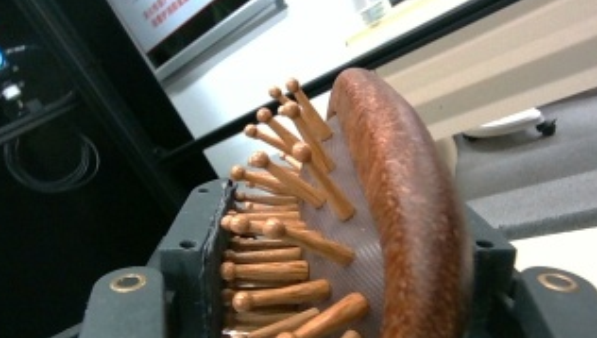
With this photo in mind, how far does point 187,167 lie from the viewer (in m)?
1.414

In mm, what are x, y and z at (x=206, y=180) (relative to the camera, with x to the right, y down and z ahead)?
(-320, 40, 1422)

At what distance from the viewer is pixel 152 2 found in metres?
1.409

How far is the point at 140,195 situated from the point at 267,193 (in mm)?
1445

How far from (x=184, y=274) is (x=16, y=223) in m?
1.374

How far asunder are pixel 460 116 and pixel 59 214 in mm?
1285

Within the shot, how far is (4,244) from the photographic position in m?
1.138

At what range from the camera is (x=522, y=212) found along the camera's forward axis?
1.323 m

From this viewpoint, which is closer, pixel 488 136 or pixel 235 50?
pixel 235 50

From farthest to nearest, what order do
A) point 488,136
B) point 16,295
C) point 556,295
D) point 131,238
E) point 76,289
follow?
point 488,136 > point 131,238 > point 76,289 > point 16,295 > point 556,295

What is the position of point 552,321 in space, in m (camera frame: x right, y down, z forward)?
(0.039, 0.024, 0.063)

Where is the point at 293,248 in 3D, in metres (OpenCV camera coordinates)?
(-0.001, 0.019, 0.096)

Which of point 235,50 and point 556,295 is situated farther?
point 235,50

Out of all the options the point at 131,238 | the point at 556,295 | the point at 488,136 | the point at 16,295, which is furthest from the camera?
the point at 488,136

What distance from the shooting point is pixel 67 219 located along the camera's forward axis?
1.275 m

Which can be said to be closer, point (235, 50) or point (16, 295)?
point (16, 295)

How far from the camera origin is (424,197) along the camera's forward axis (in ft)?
0.214

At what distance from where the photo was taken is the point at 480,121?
126.4cm

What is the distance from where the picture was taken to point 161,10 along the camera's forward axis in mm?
1410

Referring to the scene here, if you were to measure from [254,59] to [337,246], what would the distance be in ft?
4.481

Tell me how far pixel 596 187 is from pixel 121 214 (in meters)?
1.507

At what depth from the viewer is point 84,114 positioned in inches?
53.32

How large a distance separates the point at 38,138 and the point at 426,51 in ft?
3.962
